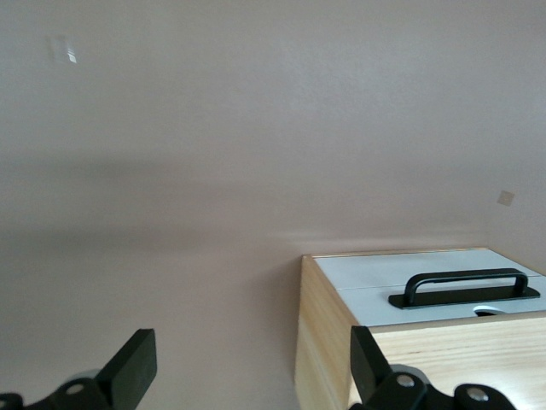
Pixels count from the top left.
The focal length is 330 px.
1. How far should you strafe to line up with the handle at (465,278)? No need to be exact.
right by 0.23 m
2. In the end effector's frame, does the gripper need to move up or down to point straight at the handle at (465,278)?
down
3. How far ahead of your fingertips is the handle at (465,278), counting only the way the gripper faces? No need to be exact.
0.22 m
